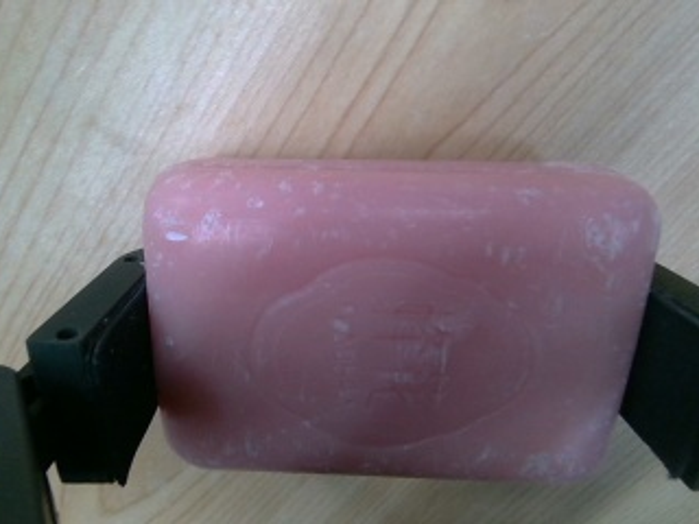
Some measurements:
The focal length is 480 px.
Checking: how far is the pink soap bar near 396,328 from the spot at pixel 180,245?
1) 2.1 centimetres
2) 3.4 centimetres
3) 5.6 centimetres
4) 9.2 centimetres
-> 2) 3.4 centimetres
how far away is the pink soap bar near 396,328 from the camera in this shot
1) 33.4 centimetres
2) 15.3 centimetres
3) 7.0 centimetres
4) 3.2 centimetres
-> 3) 7.0 centimetres
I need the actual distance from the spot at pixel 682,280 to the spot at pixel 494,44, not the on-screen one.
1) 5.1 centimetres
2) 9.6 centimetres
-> 1) 5.1 centimetres
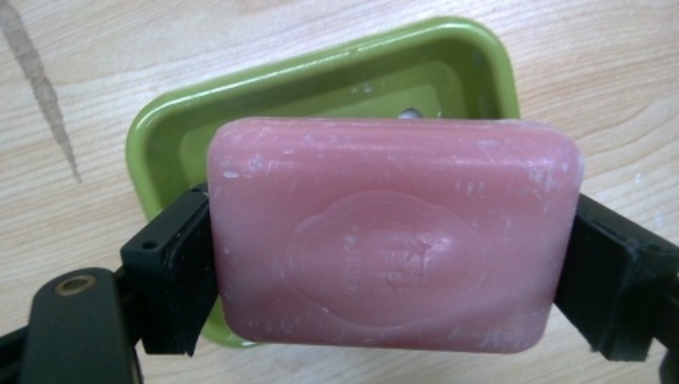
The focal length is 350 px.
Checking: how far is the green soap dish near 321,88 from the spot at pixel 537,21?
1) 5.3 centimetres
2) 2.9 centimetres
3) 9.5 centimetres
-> 3) 9.5 centimetres
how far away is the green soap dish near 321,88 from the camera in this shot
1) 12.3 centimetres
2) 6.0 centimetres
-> 1) 12.3 centimetres
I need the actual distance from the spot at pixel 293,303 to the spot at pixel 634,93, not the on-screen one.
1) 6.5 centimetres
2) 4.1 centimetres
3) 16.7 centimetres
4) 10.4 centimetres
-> 3) 16.7 centimetres
